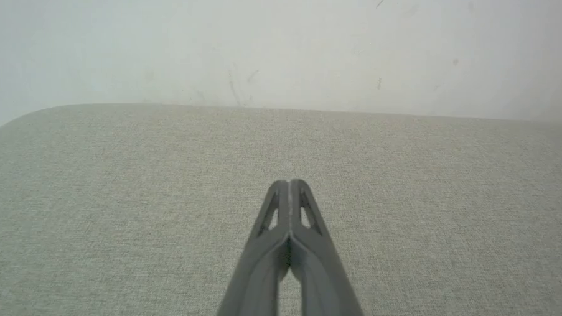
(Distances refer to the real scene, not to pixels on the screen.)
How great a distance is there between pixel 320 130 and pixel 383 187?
0.394 ft

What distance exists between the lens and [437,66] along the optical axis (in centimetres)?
52.2

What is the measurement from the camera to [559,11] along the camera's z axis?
457 millimetres

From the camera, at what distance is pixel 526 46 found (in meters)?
0.49

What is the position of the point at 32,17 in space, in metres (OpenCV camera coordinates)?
(-0.412, -0.234, 0.514)

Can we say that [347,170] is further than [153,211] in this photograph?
Yes

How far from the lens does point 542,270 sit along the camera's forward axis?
0.648 ft

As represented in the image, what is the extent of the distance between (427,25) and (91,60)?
0.58 metres

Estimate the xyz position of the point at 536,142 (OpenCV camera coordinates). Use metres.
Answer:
(0.320, -0.020, 0.352)

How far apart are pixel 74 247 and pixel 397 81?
52.3 centimetres

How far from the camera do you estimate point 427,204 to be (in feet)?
0.82

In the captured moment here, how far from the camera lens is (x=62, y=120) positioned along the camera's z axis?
1.292ft

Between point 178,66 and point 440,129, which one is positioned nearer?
point 440,129

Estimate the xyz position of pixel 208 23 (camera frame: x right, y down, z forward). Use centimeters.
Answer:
(-11.9, -22.1, 50.9)

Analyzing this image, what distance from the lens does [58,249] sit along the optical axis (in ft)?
0.71

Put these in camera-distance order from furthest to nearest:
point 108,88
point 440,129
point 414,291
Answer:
point 108,88 > point 440,129 > point 414,291

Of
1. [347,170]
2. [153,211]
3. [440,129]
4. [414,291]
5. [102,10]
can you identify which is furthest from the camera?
[102,10]

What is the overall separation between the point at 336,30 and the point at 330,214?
1.216 feet

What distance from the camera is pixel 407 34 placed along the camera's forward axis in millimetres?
497

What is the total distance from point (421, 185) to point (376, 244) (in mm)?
90

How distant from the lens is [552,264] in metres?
0.20

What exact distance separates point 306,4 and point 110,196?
0.40 metres
